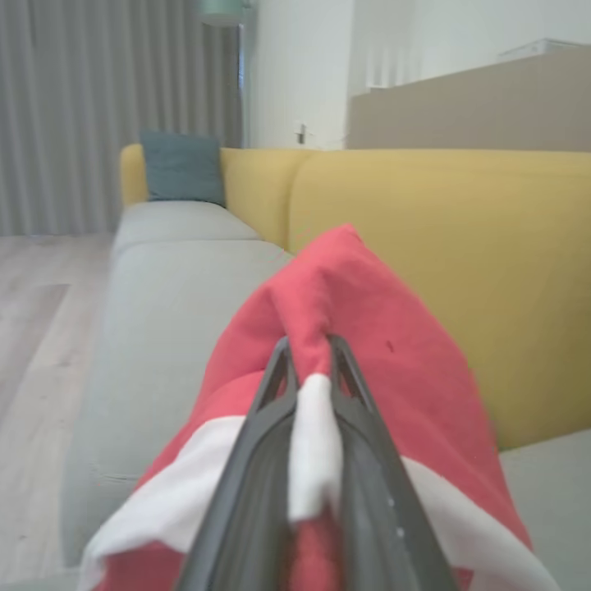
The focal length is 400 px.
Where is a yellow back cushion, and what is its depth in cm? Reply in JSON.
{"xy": [545, 245], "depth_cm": 53.4}
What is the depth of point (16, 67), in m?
2.644
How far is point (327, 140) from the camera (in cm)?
183.7
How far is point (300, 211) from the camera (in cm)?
136.6
